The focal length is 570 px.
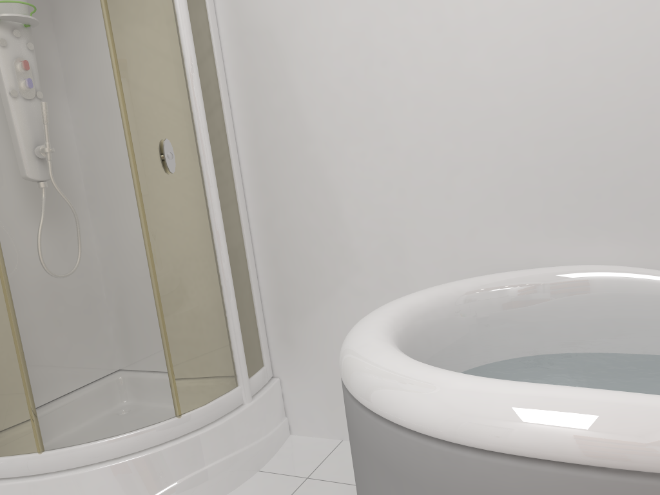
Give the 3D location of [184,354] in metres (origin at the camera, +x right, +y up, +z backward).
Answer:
(-0.46, -0.34, -1.83)

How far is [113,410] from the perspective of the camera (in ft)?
8.25

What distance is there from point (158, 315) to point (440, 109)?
3.55ft

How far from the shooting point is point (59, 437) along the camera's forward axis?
7.50ft

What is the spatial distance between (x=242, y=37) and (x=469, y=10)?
2.68 feet

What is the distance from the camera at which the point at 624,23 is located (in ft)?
4.97

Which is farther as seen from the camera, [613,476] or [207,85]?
[207,85]

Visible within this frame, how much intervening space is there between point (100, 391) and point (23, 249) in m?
0.69

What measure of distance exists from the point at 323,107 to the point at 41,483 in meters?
1.46

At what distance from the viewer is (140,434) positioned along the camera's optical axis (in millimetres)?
1747

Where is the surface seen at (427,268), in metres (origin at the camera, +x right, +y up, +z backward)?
(0.32, -0.07, -1.89)

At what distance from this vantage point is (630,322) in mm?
1485

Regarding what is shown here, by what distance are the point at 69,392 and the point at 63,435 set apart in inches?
7.8

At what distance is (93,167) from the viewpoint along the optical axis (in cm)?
250

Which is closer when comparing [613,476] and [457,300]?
[613,476]

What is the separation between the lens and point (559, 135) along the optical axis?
5.36 feet

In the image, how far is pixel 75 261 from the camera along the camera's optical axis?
2.48m

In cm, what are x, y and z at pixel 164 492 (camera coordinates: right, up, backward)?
(-51, -75, -176)

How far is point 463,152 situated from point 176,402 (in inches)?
46.8

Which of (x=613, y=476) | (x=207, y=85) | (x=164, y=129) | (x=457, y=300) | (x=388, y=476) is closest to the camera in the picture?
(x=613, y=476)

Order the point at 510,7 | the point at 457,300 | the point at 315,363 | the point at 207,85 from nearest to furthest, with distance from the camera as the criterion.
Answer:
the point at 457,300 < the point at 510,7 < the point at 207,85 < the point at 315,363

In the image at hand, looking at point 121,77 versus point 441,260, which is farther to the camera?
point 441,260

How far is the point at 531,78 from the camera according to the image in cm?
164
